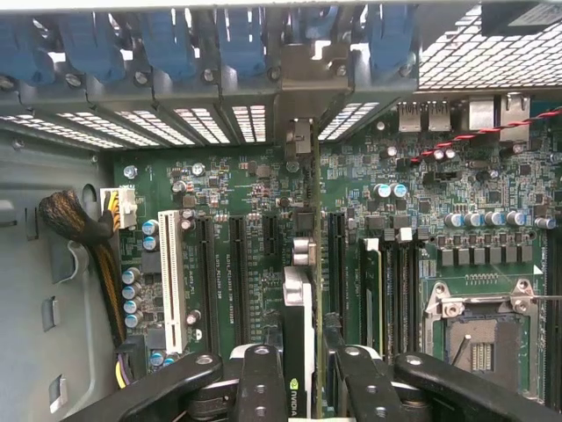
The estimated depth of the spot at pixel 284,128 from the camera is 16 cm.
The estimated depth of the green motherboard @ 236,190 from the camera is 22 cm.
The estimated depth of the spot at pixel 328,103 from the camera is 12 cm.
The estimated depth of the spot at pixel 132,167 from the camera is 21 cm.
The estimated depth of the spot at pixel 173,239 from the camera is 20 cm.
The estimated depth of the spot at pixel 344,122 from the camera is 15 cm.
